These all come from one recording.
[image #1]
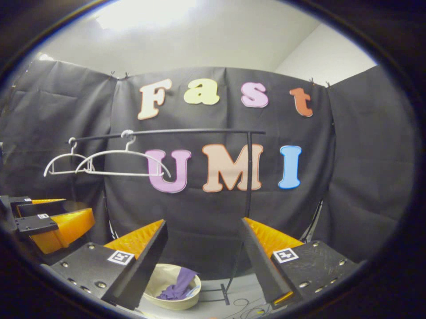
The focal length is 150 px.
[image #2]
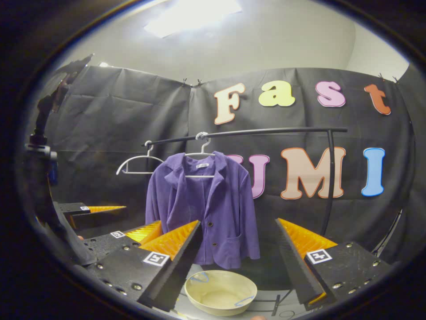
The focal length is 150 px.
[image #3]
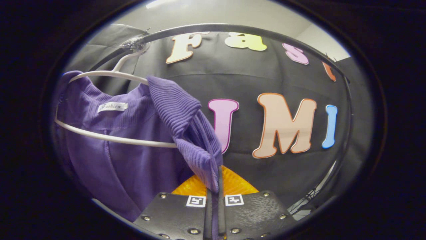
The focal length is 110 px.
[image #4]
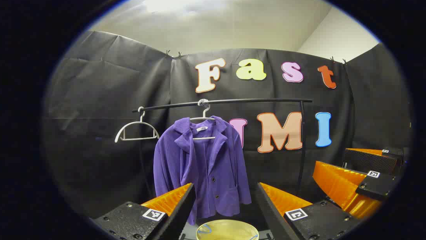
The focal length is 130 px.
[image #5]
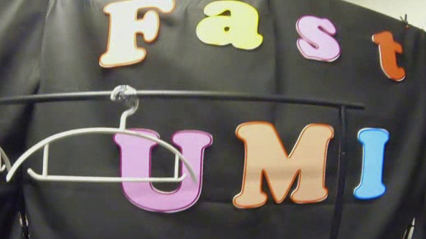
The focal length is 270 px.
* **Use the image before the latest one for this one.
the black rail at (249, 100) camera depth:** 49.9 centimetres
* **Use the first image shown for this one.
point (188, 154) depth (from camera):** 82.4 centimetres
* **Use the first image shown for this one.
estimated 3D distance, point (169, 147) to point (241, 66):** 90.5 centimetres
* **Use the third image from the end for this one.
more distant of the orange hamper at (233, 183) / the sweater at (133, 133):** The sweater
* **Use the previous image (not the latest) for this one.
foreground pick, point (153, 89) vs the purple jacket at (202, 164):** The purple jacket at (202, 164)
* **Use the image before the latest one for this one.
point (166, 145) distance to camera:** 42.1 centimetres
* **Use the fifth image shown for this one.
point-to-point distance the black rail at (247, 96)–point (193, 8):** 57.3 centimetres
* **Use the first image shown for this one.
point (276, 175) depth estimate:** 80.2 centimetres
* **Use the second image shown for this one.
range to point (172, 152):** 96.0 centimetres
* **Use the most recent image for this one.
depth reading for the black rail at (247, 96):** 49.1 centimetres
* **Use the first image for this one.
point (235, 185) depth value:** 81.8 centimetres
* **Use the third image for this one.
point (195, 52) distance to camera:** 45.3 centimetres
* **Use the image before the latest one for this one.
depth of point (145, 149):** 73.8 centimetres
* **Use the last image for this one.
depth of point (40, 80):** 79.5 centimetres
